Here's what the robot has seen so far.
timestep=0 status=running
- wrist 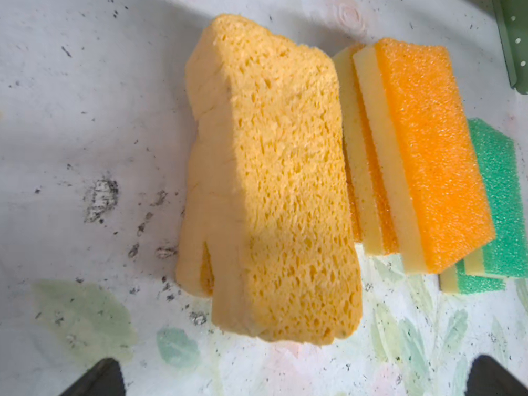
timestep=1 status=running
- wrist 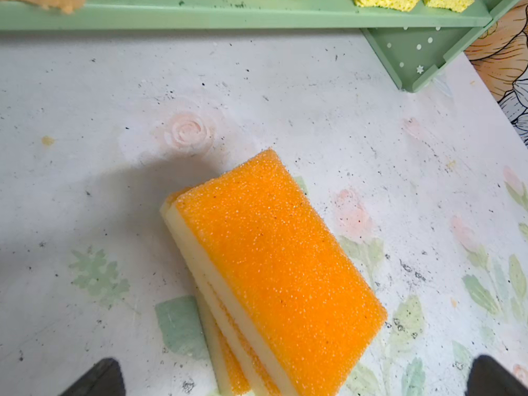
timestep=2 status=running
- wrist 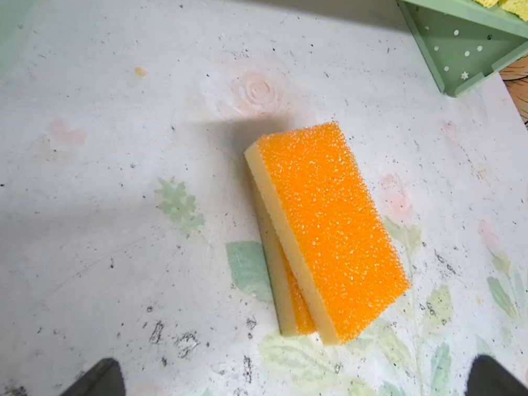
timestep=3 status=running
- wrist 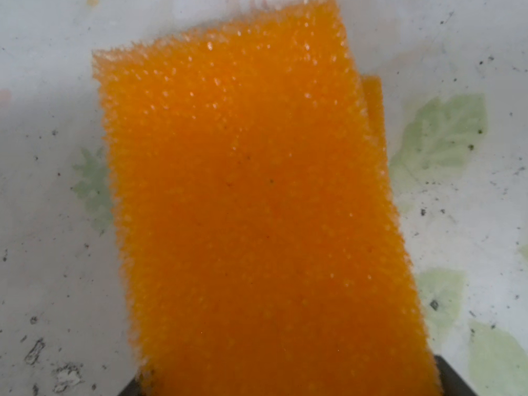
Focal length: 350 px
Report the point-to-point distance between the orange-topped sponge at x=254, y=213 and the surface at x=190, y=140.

~2.4 centimetres

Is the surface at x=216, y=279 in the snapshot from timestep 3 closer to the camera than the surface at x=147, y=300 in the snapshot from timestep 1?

Yep

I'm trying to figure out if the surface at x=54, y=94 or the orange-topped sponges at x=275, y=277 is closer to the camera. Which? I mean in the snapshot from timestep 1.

The orange-topped sponges at x=275, y=277

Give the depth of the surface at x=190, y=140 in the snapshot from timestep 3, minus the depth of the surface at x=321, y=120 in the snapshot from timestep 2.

-21.0 centimetres

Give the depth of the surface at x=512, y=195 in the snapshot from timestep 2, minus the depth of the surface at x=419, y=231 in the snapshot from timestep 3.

31.7 centimetres

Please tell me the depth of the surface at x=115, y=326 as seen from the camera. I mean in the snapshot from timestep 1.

~20.3 centimetres

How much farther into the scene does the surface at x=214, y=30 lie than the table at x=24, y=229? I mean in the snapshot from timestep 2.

~10.0 centimetres

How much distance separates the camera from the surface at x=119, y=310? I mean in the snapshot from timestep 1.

~20.6 centimetres

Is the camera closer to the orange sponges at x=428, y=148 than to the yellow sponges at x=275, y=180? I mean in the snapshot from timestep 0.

Nope

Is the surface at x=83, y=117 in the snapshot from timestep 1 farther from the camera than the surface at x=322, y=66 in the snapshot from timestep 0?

Yep

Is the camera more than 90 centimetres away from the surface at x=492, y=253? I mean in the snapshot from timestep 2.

Nope

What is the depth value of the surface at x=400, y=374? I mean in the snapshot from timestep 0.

~23.7 centimetres

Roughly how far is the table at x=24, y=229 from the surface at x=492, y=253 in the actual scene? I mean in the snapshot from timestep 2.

~42.1 centimetres

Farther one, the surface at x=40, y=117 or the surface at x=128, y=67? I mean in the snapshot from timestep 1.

The surface at x=128, y=67

